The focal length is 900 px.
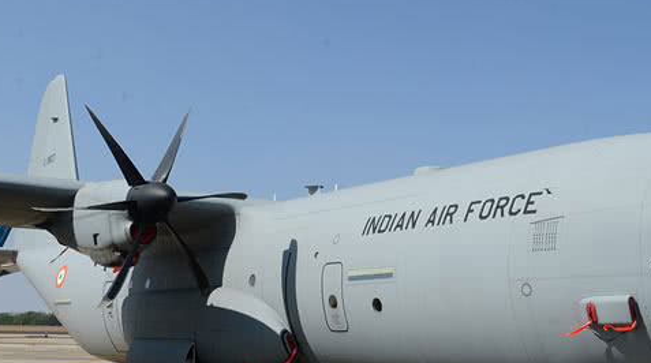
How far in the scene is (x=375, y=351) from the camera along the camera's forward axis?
15209 millimetres

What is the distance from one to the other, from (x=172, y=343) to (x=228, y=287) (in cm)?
178

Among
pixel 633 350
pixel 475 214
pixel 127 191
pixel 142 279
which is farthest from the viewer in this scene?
pixel 142 279

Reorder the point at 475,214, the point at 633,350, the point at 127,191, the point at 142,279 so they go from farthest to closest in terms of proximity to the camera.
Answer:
1. the point at 142,279
2. the point at 127,191
3. the point at 475,214
4. the point at 633,350

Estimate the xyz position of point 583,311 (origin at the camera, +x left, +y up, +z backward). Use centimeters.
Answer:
(-342, -173, -1165)

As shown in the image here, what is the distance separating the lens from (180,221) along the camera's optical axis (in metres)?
19.1

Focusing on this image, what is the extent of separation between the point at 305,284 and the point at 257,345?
1.72 meters

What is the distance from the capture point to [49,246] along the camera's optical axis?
24193mm

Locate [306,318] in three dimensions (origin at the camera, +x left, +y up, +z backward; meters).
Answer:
(0.34, -2.54, -16.51)

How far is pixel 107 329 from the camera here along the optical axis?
21500 millimetres

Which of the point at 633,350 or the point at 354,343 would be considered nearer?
the point at 633,350

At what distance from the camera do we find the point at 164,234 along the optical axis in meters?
19.3

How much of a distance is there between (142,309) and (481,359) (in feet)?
30.6

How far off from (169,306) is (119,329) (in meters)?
2.28

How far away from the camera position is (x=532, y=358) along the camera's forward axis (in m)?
12.4

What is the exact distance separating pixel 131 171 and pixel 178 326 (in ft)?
12.9

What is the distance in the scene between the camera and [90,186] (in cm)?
1778

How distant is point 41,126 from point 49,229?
6179 millimetres

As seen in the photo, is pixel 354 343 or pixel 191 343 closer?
pixel 354 343

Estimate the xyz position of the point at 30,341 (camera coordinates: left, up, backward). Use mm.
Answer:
(19800, -10847, -61371)

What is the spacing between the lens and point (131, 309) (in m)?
20.4

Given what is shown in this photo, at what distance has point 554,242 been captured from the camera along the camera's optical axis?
1225 cm
